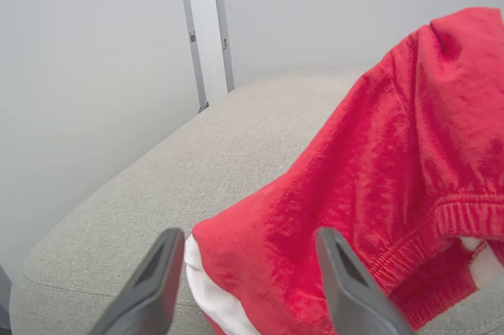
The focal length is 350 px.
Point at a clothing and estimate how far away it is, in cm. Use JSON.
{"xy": [413, 174], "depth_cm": 17.4}
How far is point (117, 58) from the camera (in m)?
0.935
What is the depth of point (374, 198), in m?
0.186
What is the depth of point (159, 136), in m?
1.161
